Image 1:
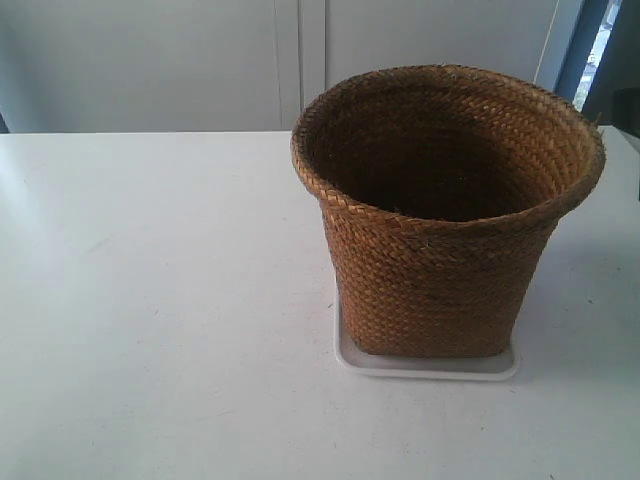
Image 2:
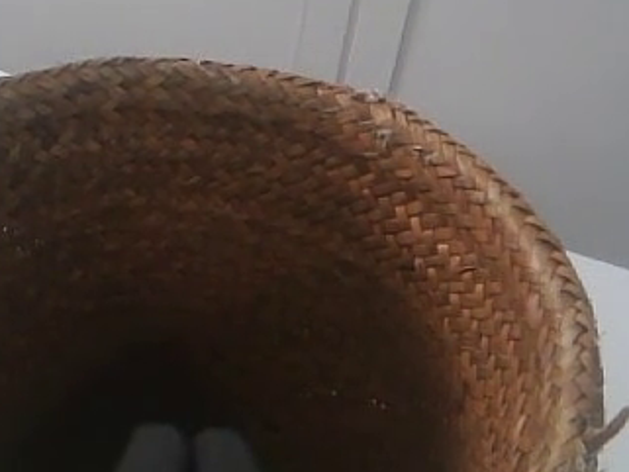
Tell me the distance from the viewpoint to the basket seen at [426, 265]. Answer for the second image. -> 37.7 cm.
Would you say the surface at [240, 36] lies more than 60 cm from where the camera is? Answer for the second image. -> Yes.
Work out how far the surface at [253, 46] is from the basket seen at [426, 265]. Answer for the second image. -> 104.2 cm.
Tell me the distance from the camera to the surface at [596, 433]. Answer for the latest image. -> 25.5 cm.
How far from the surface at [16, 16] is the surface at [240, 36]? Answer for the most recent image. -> 37.5 cm.
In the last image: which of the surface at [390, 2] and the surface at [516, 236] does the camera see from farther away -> The surface at [390, 2].
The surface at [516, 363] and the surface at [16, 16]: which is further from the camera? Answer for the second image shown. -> The surface at [16, 16].
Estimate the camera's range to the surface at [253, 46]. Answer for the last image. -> 137.2 cm.
